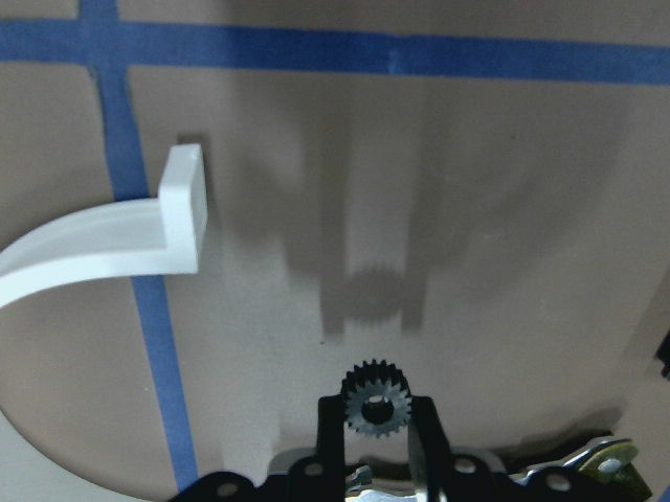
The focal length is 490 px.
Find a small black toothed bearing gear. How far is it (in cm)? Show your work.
Position in the image: (375, 389)
Endpoints: (371, 363), (383, 434)
Size in the image = √((383 - 371)² + (434 - 363)²) = 72 px
Real size ≈ 2.3 cm
Distance = focal length · real size / size in the image = 490 · 2.3 / 72 = 15.7 cm
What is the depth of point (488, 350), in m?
0.18
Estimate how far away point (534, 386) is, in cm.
19.5
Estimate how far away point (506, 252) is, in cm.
15.9
